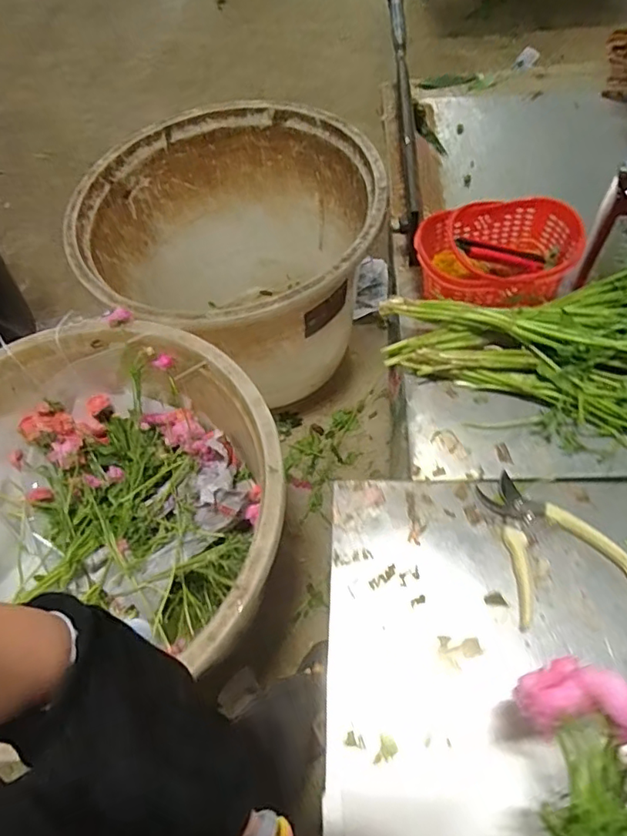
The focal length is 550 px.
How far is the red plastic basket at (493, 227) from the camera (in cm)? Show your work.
Edge pixels: (416, 258), (585, 245)
Actual size: about 22.0 cm
Apparent size = sqrt((585 - 416)^2 + (258 - 245)^2) = 169 px
Depth = focal length * actual size / apparent size = 550 * 22.0 / 169 = 71.6 cm
